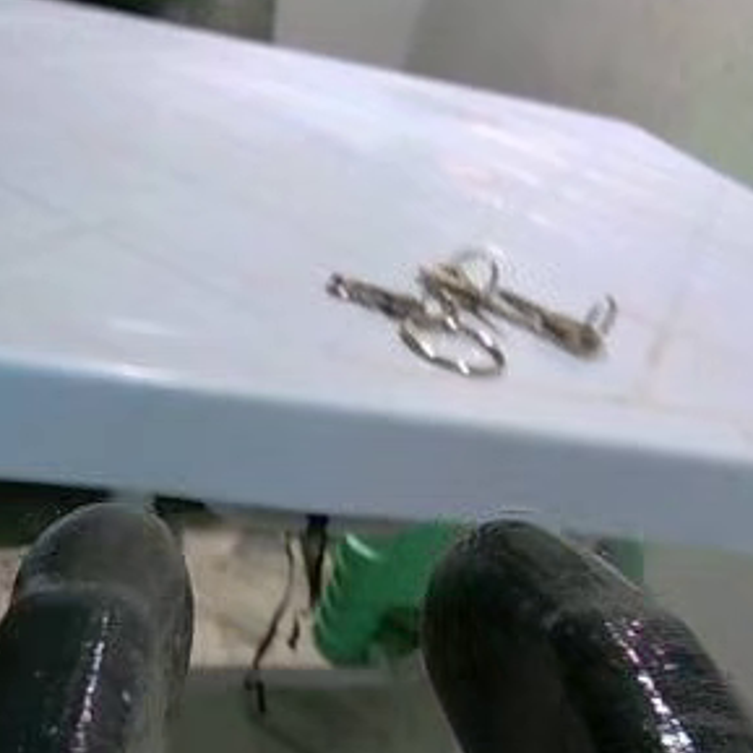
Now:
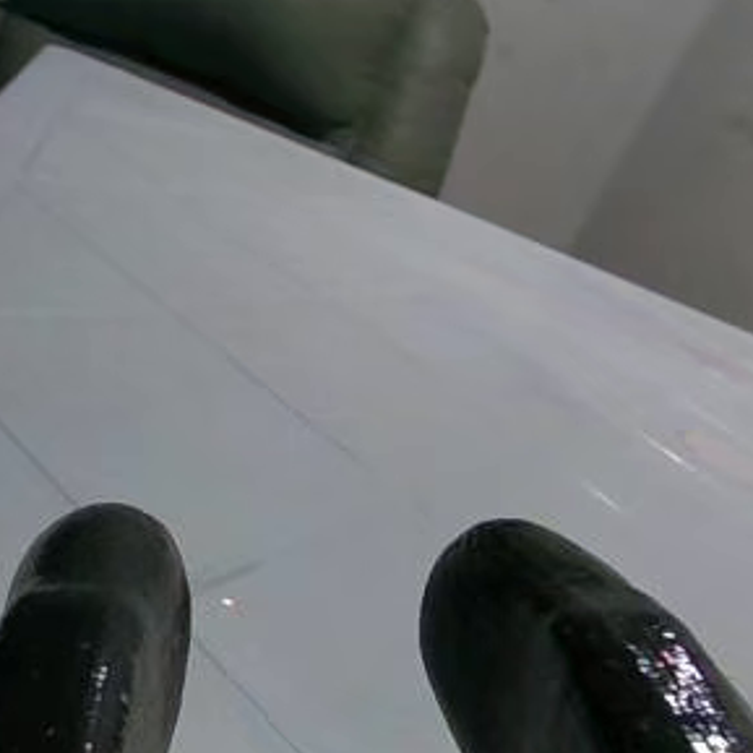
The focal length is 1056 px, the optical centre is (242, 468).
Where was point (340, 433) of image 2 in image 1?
[191, 177]
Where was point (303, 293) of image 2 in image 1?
[155, 112]
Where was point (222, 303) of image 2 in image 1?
[101, 123]
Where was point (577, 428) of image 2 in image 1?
[359, 165]
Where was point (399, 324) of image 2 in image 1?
[227, 122]
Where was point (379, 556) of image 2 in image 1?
[221, 223]
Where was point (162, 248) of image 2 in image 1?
[51, 98]
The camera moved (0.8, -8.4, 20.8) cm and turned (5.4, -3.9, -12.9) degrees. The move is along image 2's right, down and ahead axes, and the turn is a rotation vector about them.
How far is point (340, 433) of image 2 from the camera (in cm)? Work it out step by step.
Same point in image 1: (191, 177)
Lens distortion: small
With the camera's turn undone = (191, 177) rotated by (-5.4, 3.9, 12.9) degrees = (317, 285)
Parallax in y = 285 - 433 = -148 px
Pixels from centre = 285 - 468 = -183 px
Depth = (focal length · move down - pixels from centre · move ahead) / parallax = (1056 · (-8.4) - (-183) · 20.8) / (-148) = (-8870.4 - (-3806.4)) / (-148) = -5064 / (-148) = 34.2 cm
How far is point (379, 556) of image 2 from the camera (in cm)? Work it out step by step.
Same point in image 1: (221, 223)
Lens distortion: small
With the camera's turn undone = (221, 223) rotated by (-5.4, 3.9, 12.9) degrees = (336, 334)
Parallax in y = 334 - 556 = -222 px
Pixels from centre = 334 - 468 = -134 px
Depth = (focal length · move down - pixels from centre · move ahead) / parallax = (1056 · (-8.4) - (-134) · 20.8) / (-222) = (-8870.4 - (-2787.2)) / (-222) = -6083.2 / (-222) = 27.4 cm
